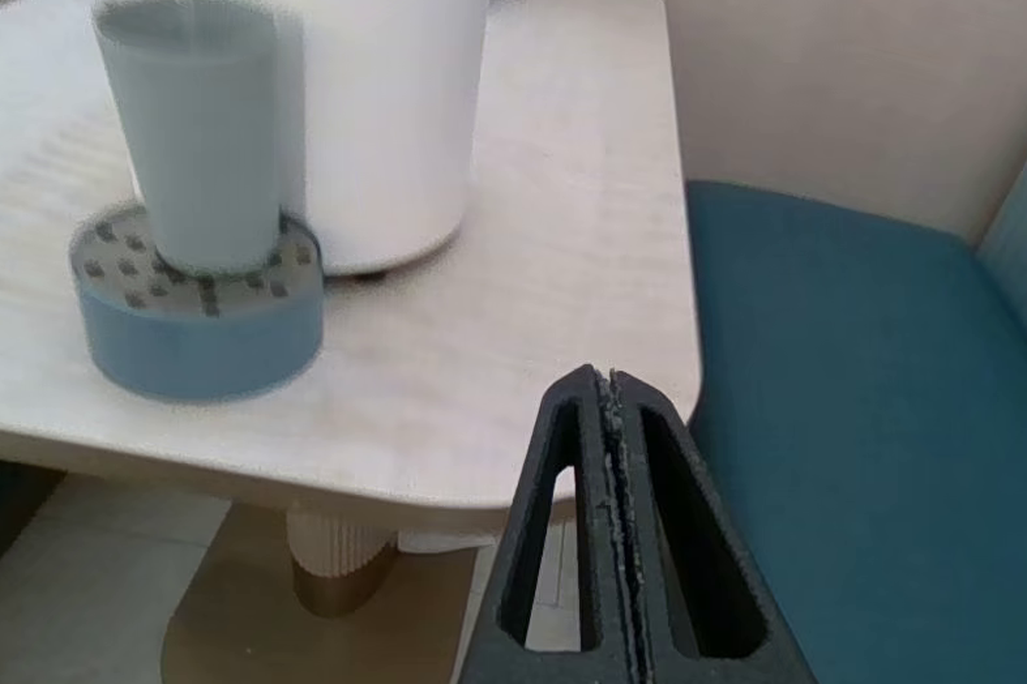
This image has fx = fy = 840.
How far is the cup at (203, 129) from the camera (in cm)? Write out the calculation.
True size ~ 6.6 cm
Opposite edges: (125, 132), (277, 128)
Size in pixels = sqrt((277 - 125)**2 + (132 - 128)**2) = 152 px
Distance = focal length * true size / size in pixels = 840 * 6.6 / 152 = 36.5 cm
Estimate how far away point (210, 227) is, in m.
0.400
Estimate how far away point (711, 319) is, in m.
1.136
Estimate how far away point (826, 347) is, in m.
1.126
